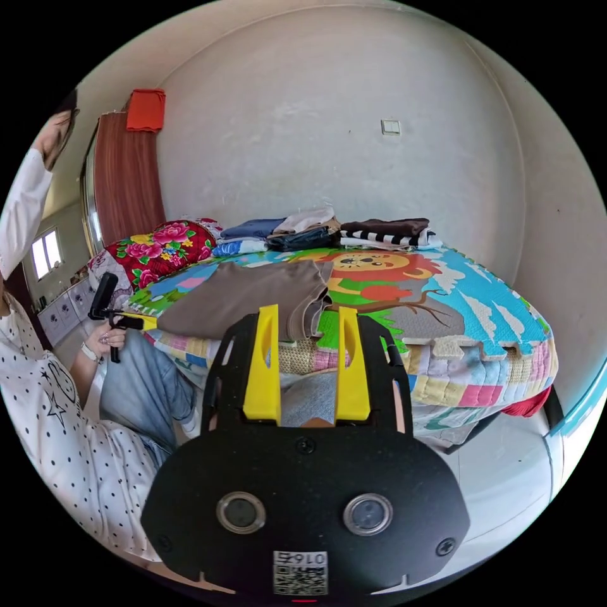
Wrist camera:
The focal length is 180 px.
relative depth pixel (305, 241) wrt pixel (389, 317) = 0.63 metres
pixel (250, 220) observed depth = 1.36 metres
Distance (pixel (305, 208), pixel (164, 194)) = 1.78 metres
pixel (184, 287) range from camera = 0.76 metres
Euclidean distance pixel (217, 229) to pixel (250, 220) = 0.36 metres
true distance pixel (184, 287) to pixel (389, 317) = 0.88 metres
relative depth pixel (164, 194) wrt pixel (305, 208) = 0.20 metres
